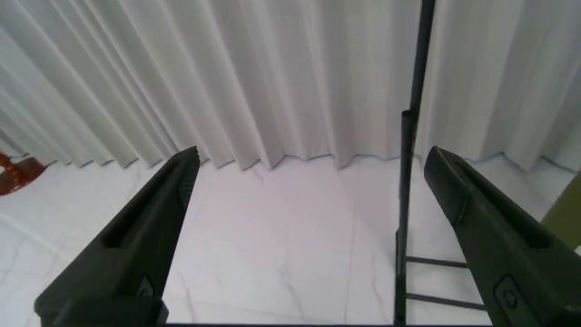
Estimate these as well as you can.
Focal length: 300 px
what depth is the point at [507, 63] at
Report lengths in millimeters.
1000 mm.
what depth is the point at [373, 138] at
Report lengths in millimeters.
1423 mm.
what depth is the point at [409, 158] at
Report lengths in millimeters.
645 mm.
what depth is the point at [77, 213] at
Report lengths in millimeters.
1649 mm.
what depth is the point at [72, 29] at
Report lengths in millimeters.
1214 mm.
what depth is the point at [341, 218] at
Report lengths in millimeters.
1296 mm.
